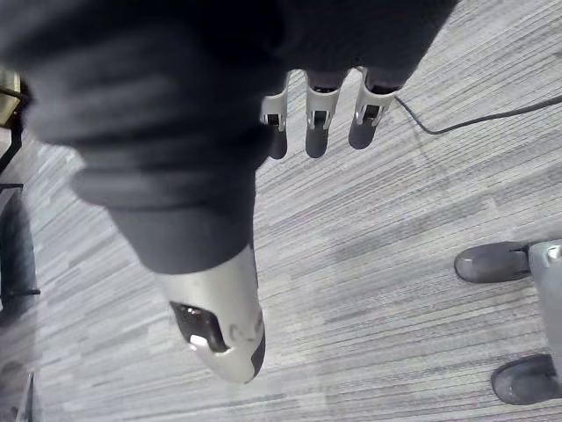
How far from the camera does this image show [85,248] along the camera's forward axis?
113.0cm

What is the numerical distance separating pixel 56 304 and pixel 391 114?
1.54m

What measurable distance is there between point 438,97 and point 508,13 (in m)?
0.19

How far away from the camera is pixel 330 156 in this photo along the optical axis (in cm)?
61.7

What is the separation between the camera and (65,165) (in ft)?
4.20

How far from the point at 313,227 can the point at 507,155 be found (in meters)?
0.38

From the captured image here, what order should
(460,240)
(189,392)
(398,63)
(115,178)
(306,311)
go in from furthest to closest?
1. (189,392)
2. (306,311)
3. (460,240)
4. (398,63)
5. (115,178)

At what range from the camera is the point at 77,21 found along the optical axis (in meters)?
0.04

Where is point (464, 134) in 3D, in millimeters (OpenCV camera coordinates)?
(357, -161, 499)

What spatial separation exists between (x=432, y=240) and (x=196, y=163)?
55.3cm

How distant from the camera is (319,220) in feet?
2.01

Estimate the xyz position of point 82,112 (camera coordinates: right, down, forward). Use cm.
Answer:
(-3.1, -1.7, 4.3)

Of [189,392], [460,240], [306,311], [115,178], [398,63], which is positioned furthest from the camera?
[189,392]

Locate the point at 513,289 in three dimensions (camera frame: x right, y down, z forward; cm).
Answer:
(39.5, 11.4, 43.6)

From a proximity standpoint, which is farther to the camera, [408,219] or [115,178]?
[408,219]

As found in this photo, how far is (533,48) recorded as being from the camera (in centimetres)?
46.1

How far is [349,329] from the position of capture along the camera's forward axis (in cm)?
55.2

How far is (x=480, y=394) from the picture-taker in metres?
0.44

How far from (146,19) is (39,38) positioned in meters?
0.02

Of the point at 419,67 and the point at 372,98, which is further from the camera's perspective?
the point at 419,67

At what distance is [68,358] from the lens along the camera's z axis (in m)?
1.13

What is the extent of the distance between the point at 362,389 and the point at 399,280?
23.3 cm

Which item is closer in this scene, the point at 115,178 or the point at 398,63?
the point at 115,178
